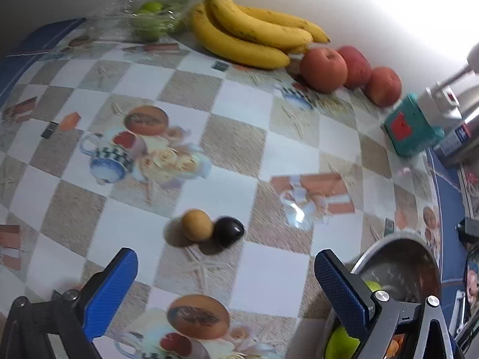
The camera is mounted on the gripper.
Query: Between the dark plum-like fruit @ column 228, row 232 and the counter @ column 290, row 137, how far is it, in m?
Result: 0.134 meters
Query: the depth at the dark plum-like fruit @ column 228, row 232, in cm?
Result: 16.5 centimeters
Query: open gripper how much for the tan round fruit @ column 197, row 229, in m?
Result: 0.025 meters
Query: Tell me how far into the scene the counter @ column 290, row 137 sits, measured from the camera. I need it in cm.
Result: 23.1 centimeters
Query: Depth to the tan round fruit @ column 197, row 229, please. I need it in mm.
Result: 161 millimeters
